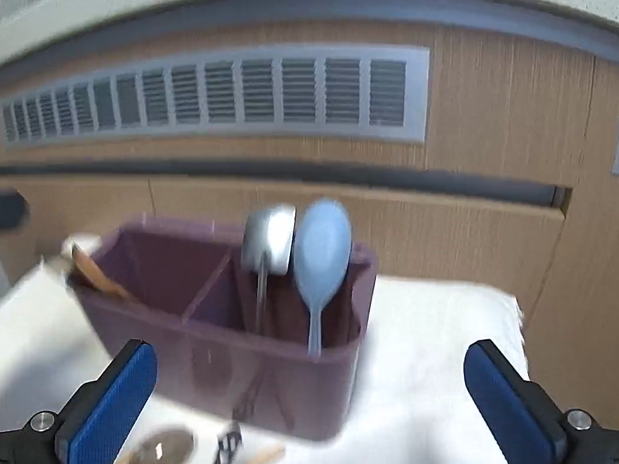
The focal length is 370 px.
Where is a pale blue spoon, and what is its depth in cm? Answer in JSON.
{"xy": [321, 258], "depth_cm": 21.1}
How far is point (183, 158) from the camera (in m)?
0.360
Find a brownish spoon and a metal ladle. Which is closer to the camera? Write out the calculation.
Brownish spoon: pixel (161, 453), depth ≈ 19.5 cm
Metal ladle: pixel (269, 238), depth ≈ 23.0 cm
Depths: 19.5 < 23.0
Answer: brownish spoon
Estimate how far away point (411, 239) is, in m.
0.343
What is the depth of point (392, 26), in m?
0.251
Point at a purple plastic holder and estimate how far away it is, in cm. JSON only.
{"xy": [217, 343], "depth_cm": 17.3}
